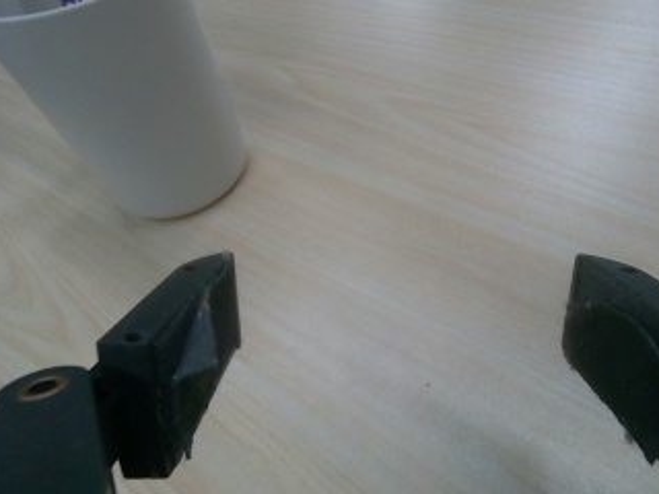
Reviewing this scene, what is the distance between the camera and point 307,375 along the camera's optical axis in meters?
0.155

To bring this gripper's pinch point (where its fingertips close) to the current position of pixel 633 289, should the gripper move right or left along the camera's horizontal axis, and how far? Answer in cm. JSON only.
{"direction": "right", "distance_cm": 3.7}

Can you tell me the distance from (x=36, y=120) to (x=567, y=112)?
12.98 inches

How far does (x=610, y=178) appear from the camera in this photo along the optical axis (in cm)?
18.9

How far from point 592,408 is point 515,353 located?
1.07 inches

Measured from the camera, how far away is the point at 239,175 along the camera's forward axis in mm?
226

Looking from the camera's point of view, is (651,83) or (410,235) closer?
(410,235)

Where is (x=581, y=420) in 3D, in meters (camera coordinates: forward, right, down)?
(0.130, 0.077, 0.053)

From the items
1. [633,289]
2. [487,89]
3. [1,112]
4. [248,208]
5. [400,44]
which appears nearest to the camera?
[633,289]

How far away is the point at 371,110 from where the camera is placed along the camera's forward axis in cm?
25.1

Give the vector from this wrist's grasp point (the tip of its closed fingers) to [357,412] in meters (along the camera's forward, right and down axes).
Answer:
(0.032, -0.007, 0.047)

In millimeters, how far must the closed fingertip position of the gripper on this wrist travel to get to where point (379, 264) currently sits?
69

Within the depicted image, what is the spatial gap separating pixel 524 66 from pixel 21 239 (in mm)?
286

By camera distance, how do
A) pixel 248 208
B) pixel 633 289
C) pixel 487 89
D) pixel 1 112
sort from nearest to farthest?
pixel 633 289 → pixel 248 208 → pixel 487 89 → pixel 1 112

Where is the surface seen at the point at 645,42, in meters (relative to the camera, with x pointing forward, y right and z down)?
(0.252, 0.188, -0.122)

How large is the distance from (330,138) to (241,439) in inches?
6.10

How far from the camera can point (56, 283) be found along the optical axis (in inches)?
8.13

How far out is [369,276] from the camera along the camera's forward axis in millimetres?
178

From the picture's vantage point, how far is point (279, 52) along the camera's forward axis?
1.032 feet

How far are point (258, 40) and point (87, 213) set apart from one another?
0.181m

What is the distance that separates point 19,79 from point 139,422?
15.5 centimetres

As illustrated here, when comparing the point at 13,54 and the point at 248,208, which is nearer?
the point at 13,54

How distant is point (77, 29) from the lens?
0.146 m

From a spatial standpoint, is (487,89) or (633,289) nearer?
(633,289)

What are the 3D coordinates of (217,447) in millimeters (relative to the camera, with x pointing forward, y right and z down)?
(146, -36, 64)

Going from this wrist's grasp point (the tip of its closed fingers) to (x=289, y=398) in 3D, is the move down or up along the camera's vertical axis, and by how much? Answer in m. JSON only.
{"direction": "down", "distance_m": 0.044}

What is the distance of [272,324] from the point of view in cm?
17.2
